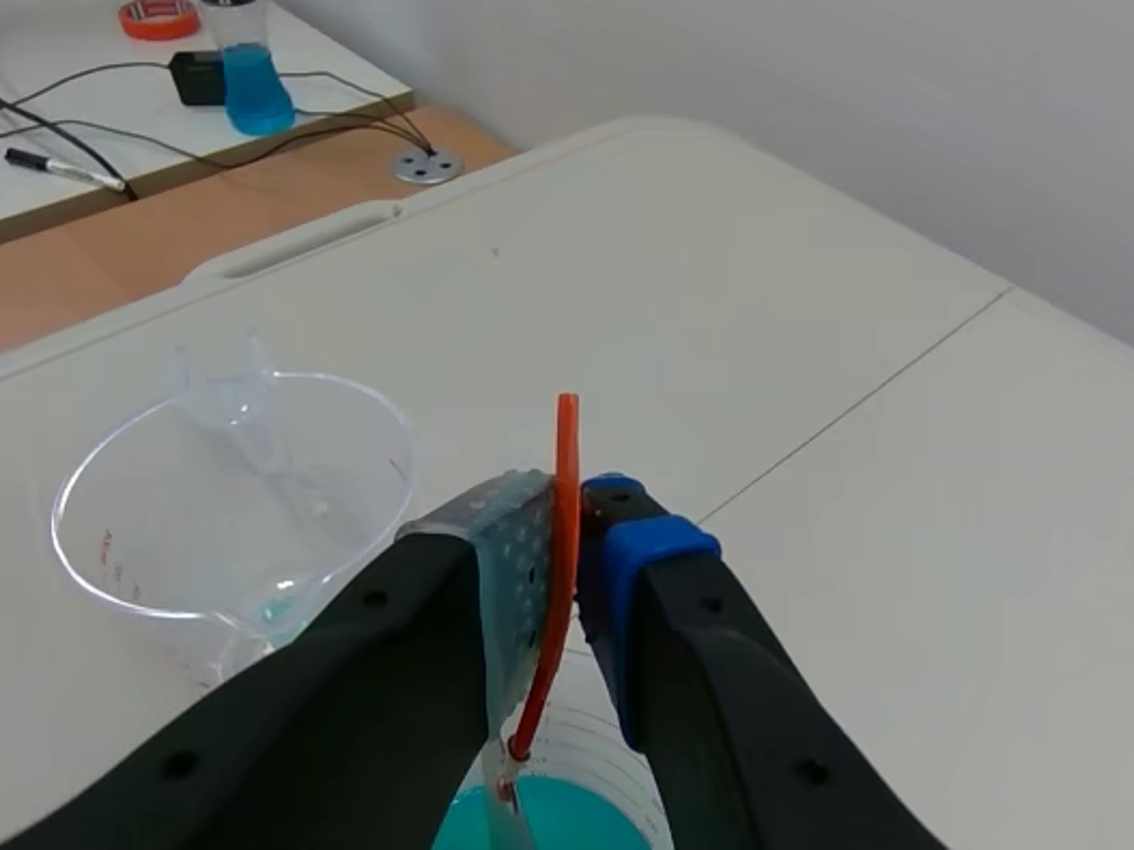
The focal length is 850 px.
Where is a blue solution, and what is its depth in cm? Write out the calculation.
Location: (257, 95)
Opposite edges: (227, 96), (281, 81)
Apparent span = sqrt((281 - 227)^2 + (96 - 81)^2) = 56 px
True span ≈ 5.9 cm
Distance = focal length * true span / apparent span = 850 * 5.9 / 56 = 89.6 cm
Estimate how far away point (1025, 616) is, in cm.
33.0
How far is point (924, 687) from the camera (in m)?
0.31
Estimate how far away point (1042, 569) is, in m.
0.34
